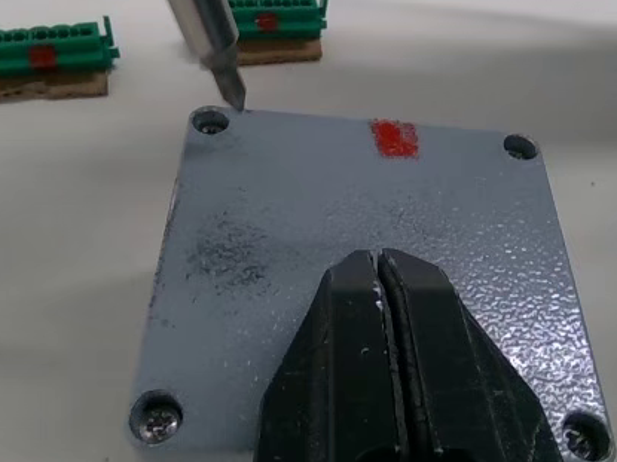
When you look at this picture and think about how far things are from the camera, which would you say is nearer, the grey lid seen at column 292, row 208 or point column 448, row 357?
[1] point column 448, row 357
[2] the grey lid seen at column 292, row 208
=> 1
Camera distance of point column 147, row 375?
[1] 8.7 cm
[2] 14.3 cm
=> 1
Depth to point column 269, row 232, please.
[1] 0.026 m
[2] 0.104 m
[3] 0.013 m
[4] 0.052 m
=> 2
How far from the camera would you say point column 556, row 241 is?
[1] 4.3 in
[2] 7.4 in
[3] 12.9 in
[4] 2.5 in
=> 1
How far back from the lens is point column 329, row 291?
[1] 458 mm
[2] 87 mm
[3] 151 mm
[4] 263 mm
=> 2
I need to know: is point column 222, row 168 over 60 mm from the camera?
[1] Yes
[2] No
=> 1
